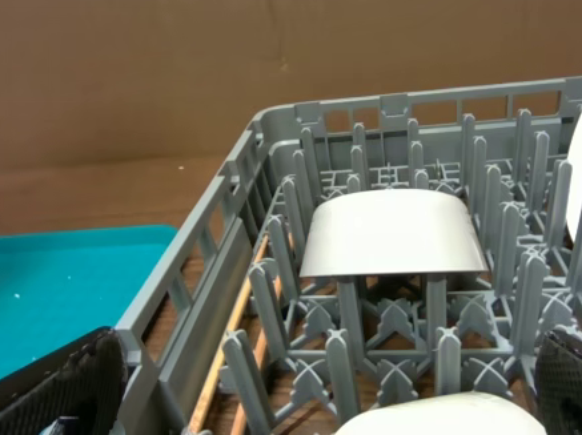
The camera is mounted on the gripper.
Euclidean distance, fingertips → the teal tray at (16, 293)? Round it.
45 cm
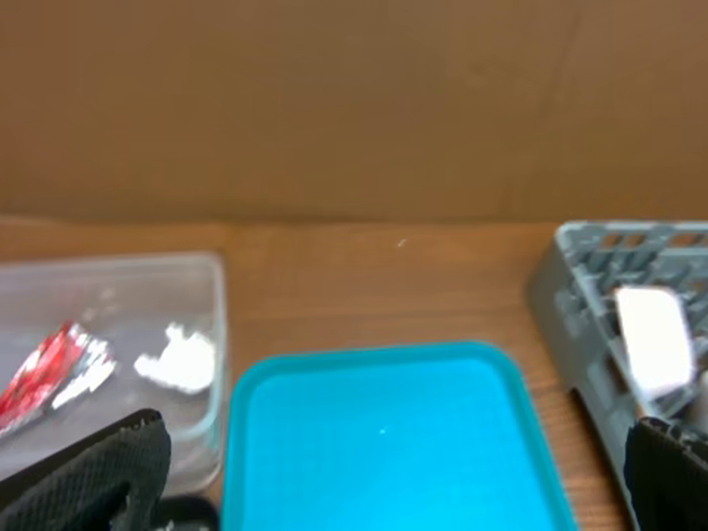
Euclidean distance, fingertips → the teal tray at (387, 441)? Round it.
40 cm
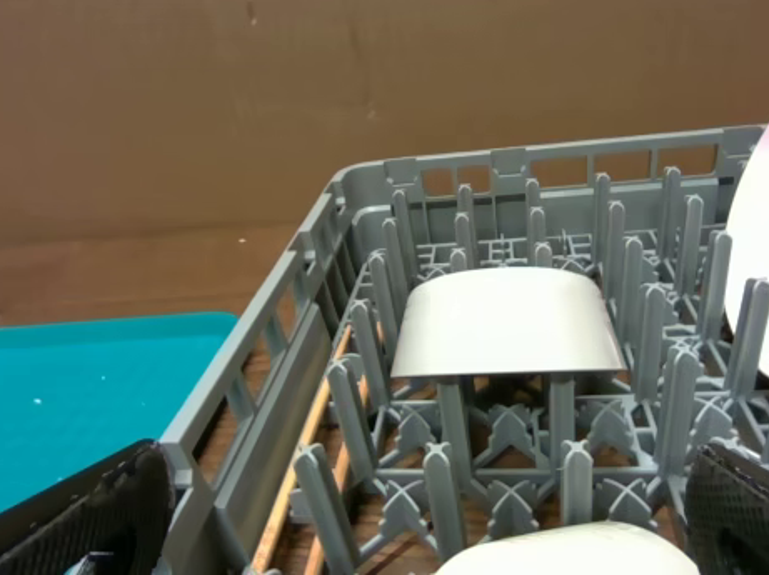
Euclidean distance, fingertips → the teal tray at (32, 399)? Round it.
45 cm
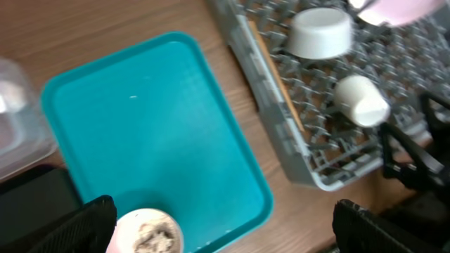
Euclidean distance, fingertips → the teal tray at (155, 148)? Round it.
36 cm
